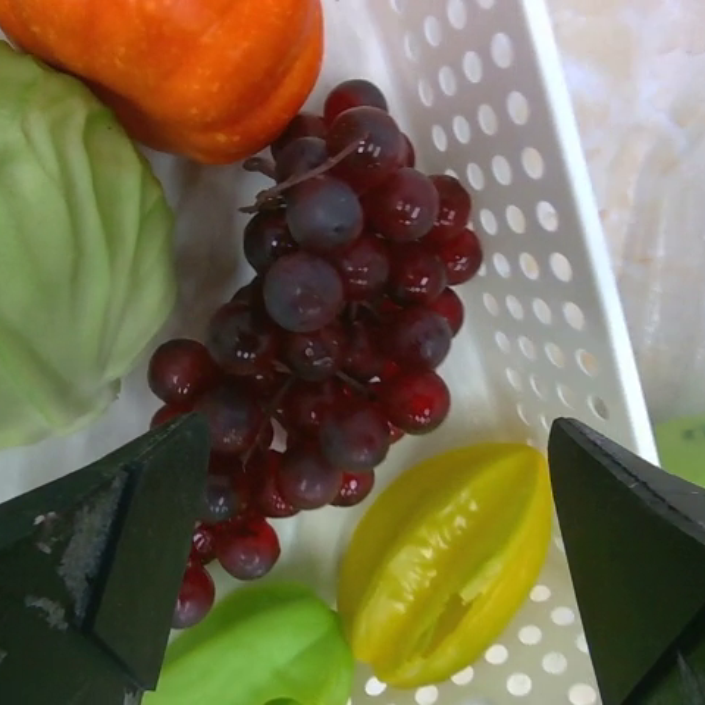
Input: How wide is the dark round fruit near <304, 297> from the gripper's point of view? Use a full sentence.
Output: The dark round fruit near <304, 297> is approximately 2.0 cm in width.
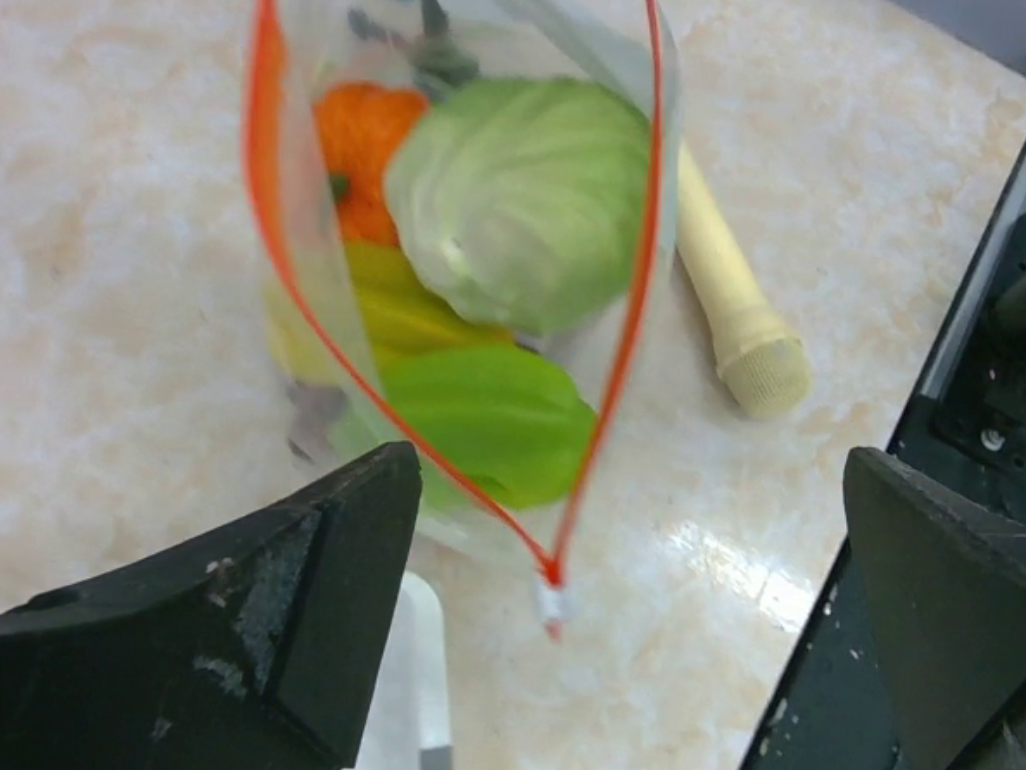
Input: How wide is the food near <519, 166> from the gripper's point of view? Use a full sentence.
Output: The food near <519, 166> is approximately 8.8 cm in width.
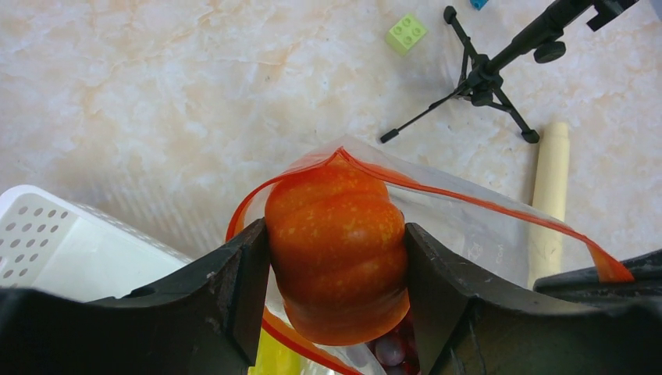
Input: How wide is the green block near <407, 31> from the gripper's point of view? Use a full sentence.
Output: The green block near <407, 31> is approximately 4.3 cm in width.
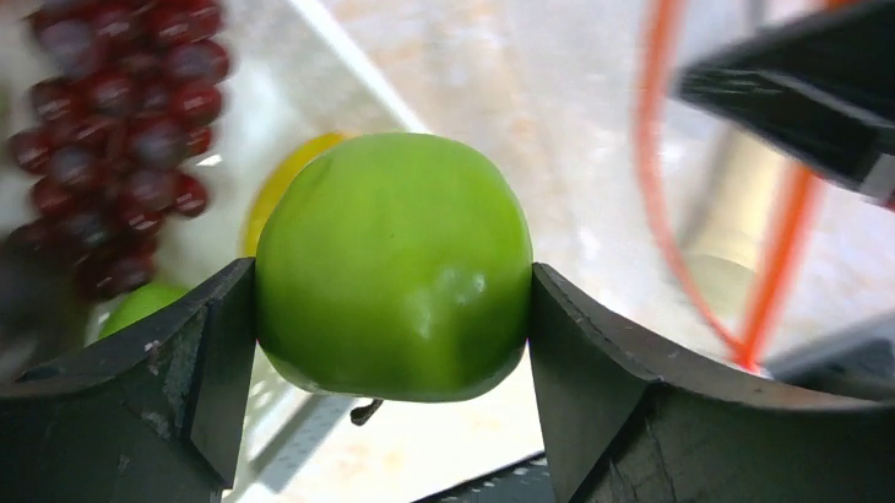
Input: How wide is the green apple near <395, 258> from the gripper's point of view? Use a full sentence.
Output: The green apple near <395, 258> is approximately 6.7 cm in width.
